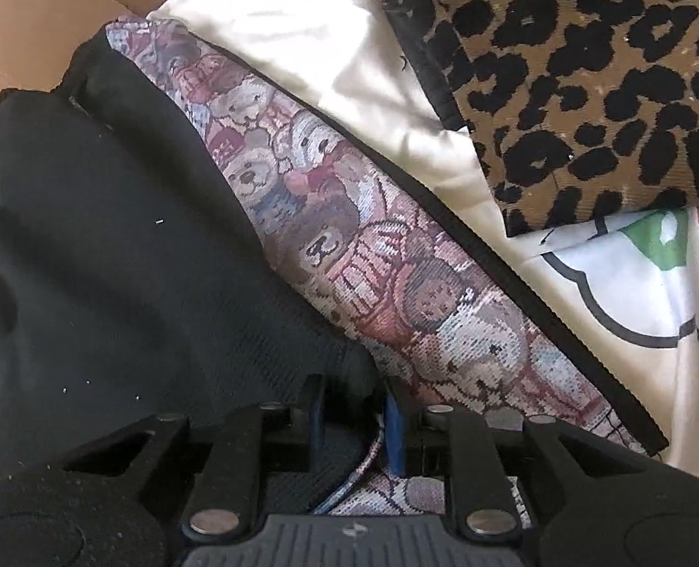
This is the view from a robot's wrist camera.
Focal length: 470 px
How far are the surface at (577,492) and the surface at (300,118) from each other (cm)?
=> 21.2 cm.
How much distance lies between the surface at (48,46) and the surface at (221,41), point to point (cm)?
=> 29.3 cm.
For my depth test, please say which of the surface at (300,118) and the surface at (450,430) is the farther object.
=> The surface at (300,118).
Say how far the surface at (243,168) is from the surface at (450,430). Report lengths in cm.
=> 19.2 cm.
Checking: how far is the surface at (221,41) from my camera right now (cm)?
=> 30.6 cm.
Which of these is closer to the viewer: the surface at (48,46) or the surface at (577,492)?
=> The surface at (577,492).
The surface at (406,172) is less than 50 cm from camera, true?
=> Yes.
